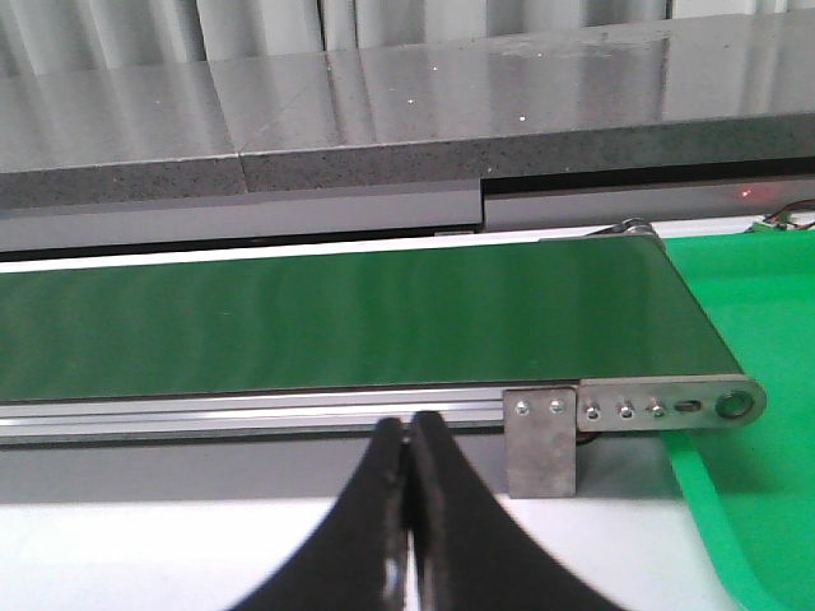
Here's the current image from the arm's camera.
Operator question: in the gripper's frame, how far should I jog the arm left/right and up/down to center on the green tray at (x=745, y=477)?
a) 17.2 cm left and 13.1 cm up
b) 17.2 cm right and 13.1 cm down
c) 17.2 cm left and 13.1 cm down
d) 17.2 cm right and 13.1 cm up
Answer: b
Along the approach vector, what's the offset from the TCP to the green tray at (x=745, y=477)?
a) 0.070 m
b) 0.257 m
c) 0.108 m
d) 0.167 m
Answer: d
